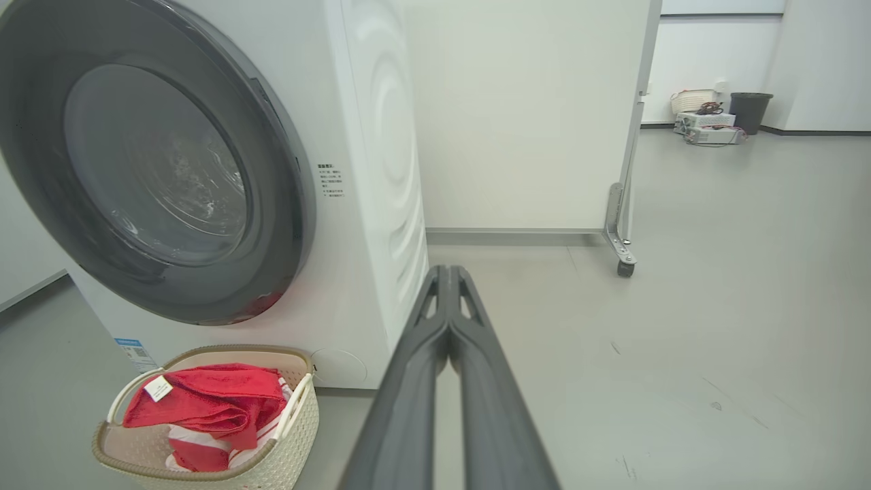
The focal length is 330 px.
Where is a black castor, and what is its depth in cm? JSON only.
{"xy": [624, 267], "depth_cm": 93.2}
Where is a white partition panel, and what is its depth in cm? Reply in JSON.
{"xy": [531, 116], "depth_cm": 92.3}
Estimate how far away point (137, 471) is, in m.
0.441
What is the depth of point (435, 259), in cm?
114.8
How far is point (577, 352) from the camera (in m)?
0.728
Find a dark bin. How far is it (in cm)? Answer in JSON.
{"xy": [749, 111], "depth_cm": 228.3}
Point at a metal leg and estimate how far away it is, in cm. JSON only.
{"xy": [615, 217], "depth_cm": 101.6}
